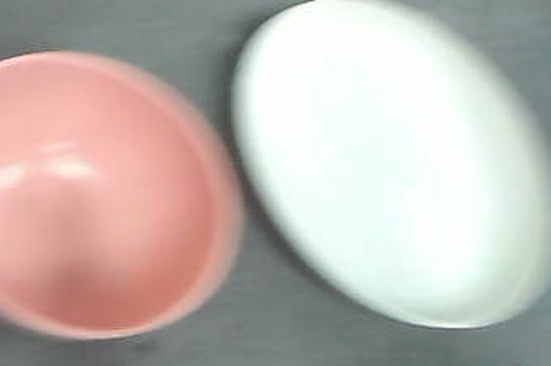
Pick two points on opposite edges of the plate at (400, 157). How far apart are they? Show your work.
Actual size: about 21.0 cm
Opposite edges: (284, 11), (514, 317)
Apparent size = sqrt((514 - 284)^2 + (317 - 11)^2) = 383 px
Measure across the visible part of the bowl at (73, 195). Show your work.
Actual size: about 12.0 cm
Opposite edges: (39, 53), (110, 337)
Apparent size = sqrt((110 - 39)^2 + (337 - 53)^2) = 293 px
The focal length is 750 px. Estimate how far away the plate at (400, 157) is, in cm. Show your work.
Depth = focal length * actual size / apparent size = 750 * 21.0 / 383 = 41.1 cm
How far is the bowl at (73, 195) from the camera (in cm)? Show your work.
Depth = focal length * actual size / apparent size = 750 * 12.0 / 293 = 30.7 cm
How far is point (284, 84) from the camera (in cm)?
41.3
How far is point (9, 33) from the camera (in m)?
0.368
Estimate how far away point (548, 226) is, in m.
0.469
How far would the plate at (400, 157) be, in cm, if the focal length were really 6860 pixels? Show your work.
Depth = focal length * actual size / apparent size = 6860 * 21.0 / 383 = 376.1 cm
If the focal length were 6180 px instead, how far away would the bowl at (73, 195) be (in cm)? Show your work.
Depth = focal length * actual size / apparent size = 6180 * 12.0 / 293 = 253.1 cm
